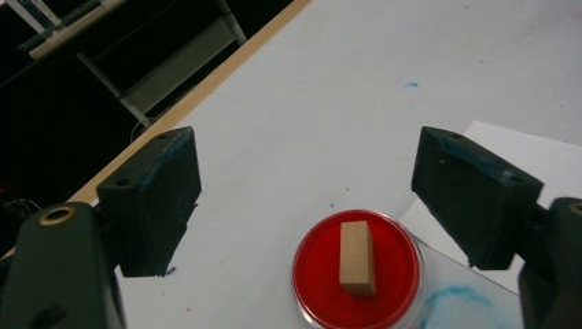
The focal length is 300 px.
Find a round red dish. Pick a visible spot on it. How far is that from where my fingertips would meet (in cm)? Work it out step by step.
Where the fingertips would meet: pixel (304, 151), depth ≈ 10.8 cm
Round red dish: pixel (336, 310), depth ≈ 16.6 cm
Forward = object depth - fingertip depth = 16.6 - 10.8 = 5.8 cm
Right of the fingertips ≈ 2.1 cm
Down from the fingertips ≈ 8.6 cm
Distance = √(forward² + right² + down²) = √(5.8² + 2.1² + 8.6²) = 10.6 cm
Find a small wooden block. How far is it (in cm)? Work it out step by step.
Pixel: (356, 240)
Edges: (357, 222), (357, 295)
Size in pixels = 295 - 222 = 73 px
Actual size ≈ 3.8 cm
Distance = focal length · actual size / size in pixels = 300 · 3.8 / 73 = 15.6 cm
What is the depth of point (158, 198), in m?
0.077
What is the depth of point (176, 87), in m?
1.612
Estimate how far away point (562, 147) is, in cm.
18.8
